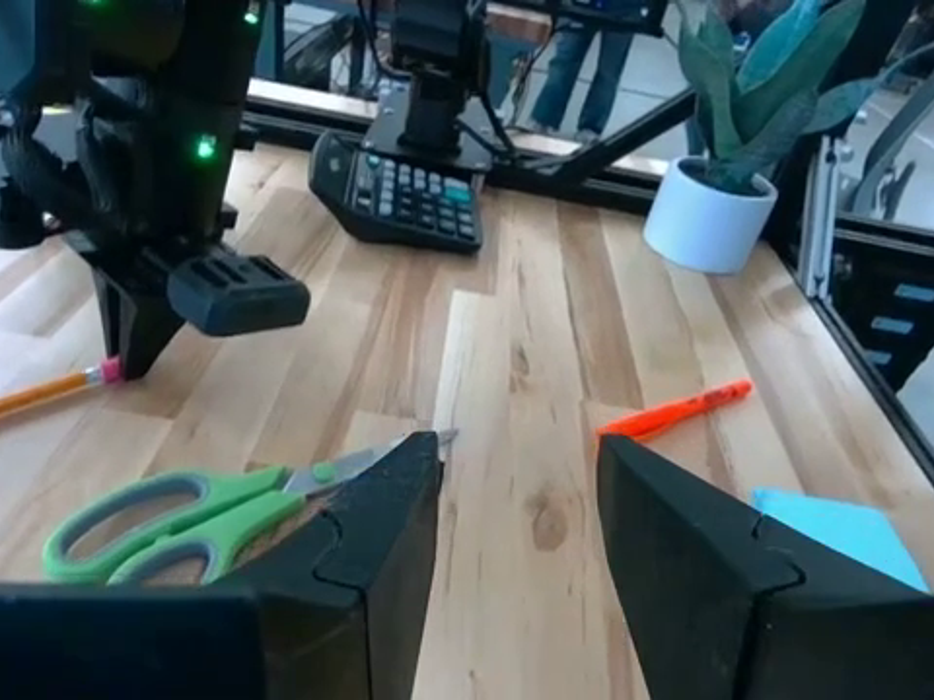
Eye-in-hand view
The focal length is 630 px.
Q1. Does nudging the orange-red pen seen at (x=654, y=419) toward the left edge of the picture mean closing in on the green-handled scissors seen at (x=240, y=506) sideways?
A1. Yes

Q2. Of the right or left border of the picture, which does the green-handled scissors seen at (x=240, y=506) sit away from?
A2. Right

